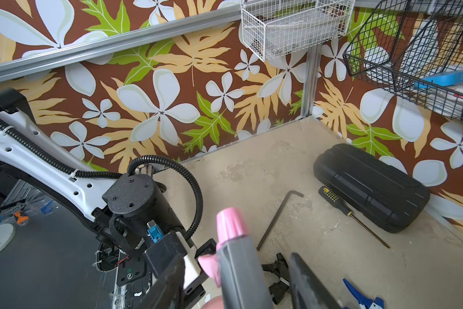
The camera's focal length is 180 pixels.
<question>will need to grip the black case, how wide is it
(A) 5.6 in (B) 23.3 in (C) 11.4 in (D) 47.6 in</question>
<answer>(A)</answer>
<question>depth from camera for the screwdriver
(A) 9.6 in (B) 4.6 in (C) 19.9 in (D) 2.2 in</question>
<answer>(C)</answer>
